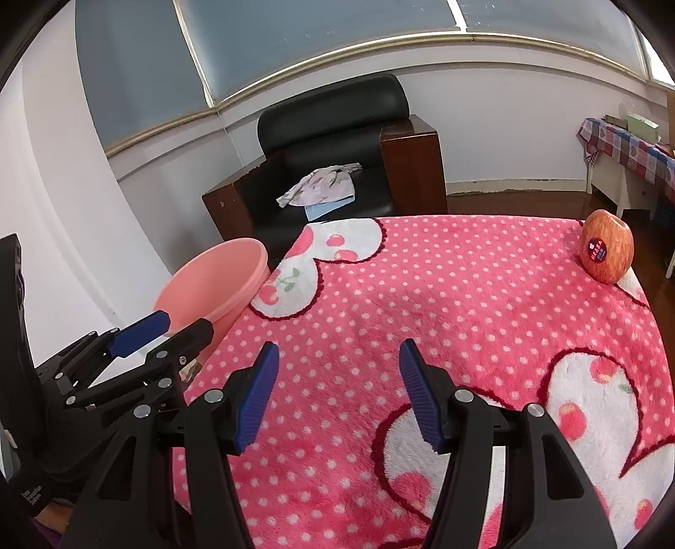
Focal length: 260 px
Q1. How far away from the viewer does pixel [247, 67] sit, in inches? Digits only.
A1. 44.8

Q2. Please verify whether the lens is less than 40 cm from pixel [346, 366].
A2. yes

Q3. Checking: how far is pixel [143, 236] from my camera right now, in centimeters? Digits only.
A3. 78.1

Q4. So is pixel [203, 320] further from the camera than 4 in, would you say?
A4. yes

